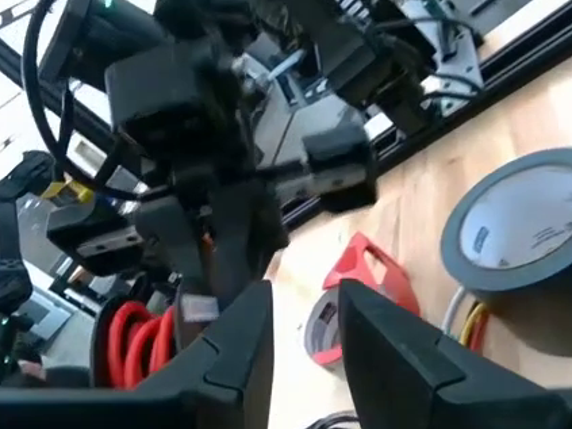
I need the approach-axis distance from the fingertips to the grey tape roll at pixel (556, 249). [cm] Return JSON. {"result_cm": 11.1}
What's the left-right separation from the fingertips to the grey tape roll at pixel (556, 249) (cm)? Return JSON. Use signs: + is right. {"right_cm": 14.2}
